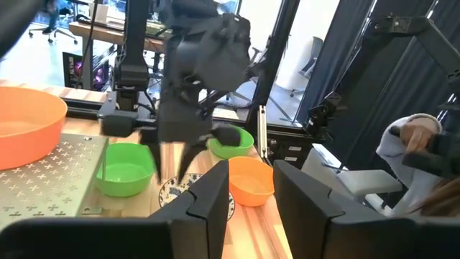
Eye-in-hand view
Horizontally, the green bowl at pixel [130, 164] is offset from the gripper to the left.
The gripper's remaining advance to be level with the green bowl at pixel [130, 164] is 12.8 inches.
The gap from the gripper tips to the orange bowl at pixel [34, 110] is around 13.0 inches.
